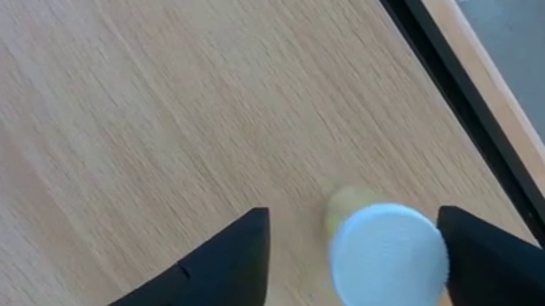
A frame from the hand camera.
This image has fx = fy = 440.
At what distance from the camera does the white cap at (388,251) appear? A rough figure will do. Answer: 4 inches, roughly.
